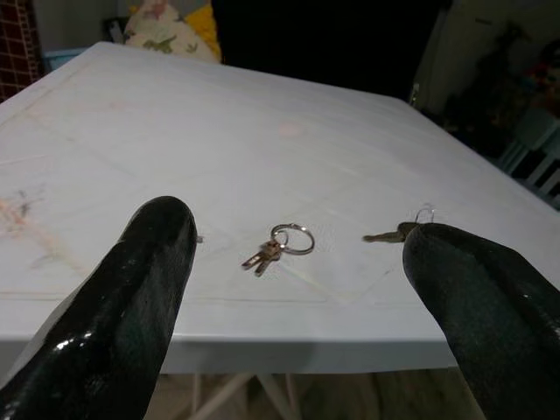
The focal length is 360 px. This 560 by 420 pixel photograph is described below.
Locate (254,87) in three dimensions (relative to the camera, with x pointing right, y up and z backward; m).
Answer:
(-0.066, 0.294, -0.837)

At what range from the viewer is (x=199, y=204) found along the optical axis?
13.80 inches

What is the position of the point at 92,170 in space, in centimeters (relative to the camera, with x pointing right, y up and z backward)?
(-19.6, 4.3, -36.6)

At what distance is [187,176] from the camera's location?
1.280ft

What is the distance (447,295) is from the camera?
0.277 ft

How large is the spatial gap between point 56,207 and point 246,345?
20.7 cm

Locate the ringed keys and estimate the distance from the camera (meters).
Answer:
(282, 245), 0.321 meters

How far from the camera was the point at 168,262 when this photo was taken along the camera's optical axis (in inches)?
3.05

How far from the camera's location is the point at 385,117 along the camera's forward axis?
84.6 cm

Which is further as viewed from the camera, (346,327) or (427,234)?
(346,327)

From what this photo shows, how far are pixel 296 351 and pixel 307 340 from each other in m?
0.012

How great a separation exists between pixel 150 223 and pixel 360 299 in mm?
234

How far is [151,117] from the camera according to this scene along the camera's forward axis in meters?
0.508

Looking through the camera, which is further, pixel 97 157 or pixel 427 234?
pixel 97 157

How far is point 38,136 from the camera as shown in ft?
1.320

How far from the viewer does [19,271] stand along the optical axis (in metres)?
0.246

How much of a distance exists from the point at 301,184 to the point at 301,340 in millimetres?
220
